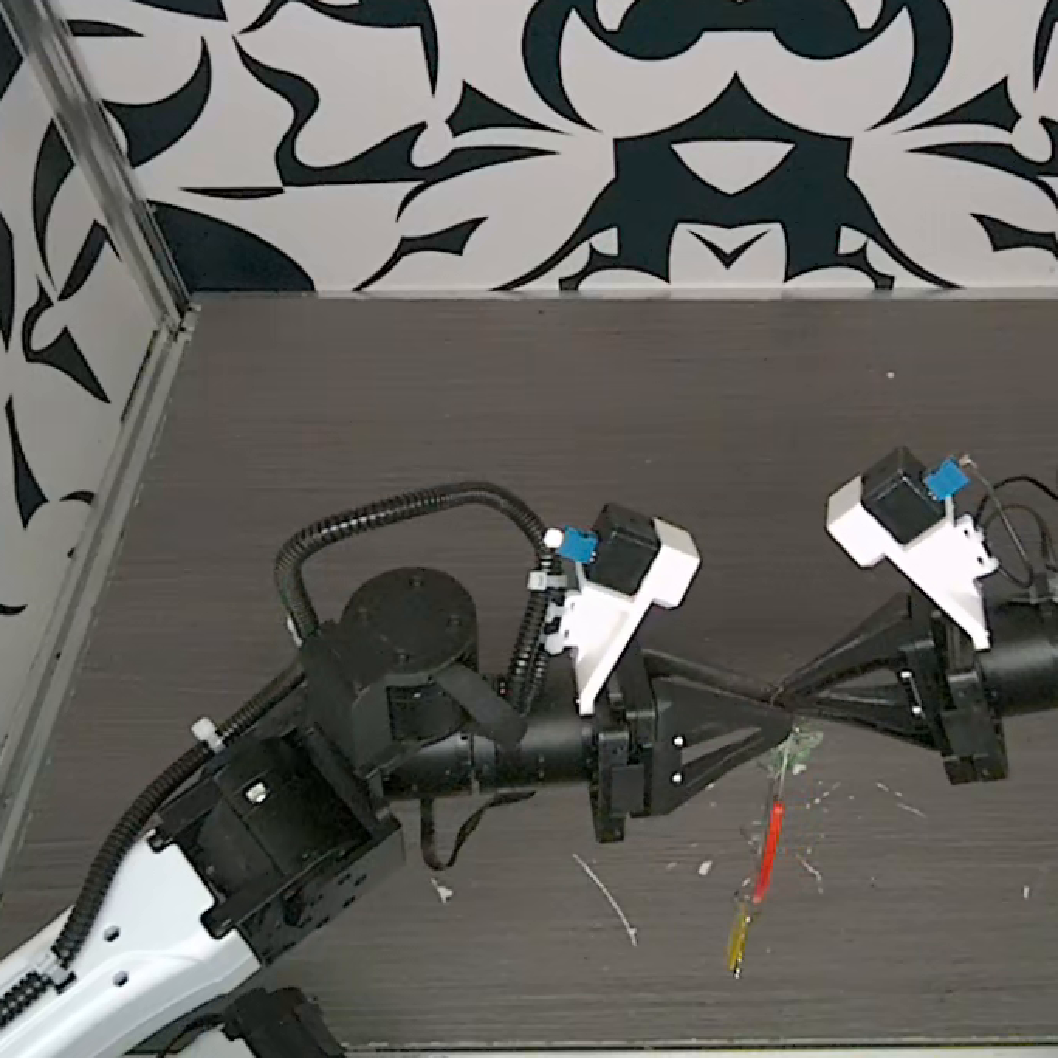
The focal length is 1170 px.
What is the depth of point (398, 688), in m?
0.48
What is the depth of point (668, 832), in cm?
87.9
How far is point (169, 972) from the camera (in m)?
0.46
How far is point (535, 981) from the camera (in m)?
0.82
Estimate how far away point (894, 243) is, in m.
1.23
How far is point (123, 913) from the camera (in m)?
0.47
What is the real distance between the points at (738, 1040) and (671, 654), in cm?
36.4
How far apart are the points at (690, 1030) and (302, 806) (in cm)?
40.8
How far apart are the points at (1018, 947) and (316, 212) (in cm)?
91.8
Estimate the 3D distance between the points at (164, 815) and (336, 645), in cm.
11.0
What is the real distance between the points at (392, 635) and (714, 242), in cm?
80.0
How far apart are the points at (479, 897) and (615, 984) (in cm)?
11.5
